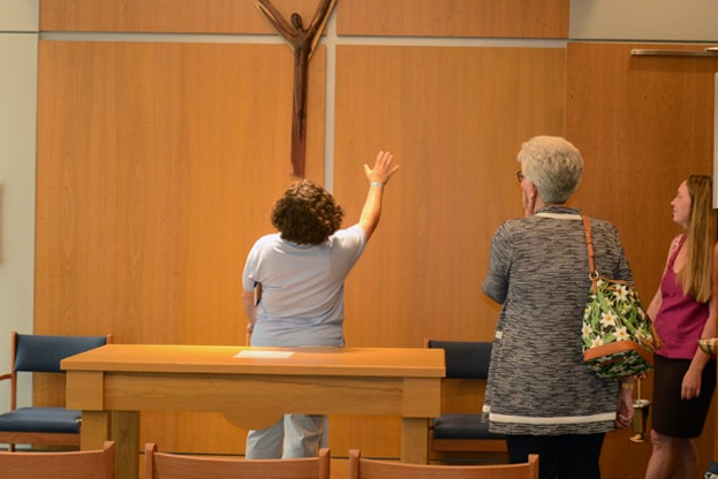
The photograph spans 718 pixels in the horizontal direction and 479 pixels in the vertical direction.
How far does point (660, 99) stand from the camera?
618 cm

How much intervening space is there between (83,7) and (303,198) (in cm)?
258

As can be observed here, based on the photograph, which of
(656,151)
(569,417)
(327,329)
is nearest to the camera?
(569,417)

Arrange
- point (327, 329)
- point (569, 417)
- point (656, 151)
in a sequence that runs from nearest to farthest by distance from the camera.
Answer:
1. point (569, 417)
2. point (327, 329)
3. point (656, 151)

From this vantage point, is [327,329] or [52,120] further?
[52,120]

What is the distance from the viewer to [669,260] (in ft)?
17.4

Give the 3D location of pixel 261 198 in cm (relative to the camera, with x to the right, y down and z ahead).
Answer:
(-56, -23, 636)

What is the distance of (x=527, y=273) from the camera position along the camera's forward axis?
395 cm

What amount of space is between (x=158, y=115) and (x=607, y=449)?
318 cm

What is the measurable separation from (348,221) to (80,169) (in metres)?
1.58

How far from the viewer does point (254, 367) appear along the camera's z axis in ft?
13.5

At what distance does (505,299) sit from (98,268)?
309 cm

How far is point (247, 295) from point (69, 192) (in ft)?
6.65

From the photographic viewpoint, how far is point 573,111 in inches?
244

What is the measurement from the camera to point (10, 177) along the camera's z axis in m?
6.41

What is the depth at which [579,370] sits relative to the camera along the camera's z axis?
12.8 ft

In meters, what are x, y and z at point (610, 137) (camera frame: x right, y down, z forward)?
(1.39, -0.56, 6.17)

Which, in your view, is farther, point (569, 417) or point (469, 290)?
point (469, 290)

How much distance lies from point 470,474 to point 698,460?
11.9 ft

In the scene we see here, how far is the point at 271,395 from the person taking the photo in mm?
4155

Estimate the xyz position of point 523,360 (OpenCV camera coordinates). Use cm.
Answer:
(59, 43, 394)

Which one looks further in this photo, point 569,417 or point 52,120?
point 52,120

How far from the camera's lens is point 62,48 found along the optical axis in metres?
6.40
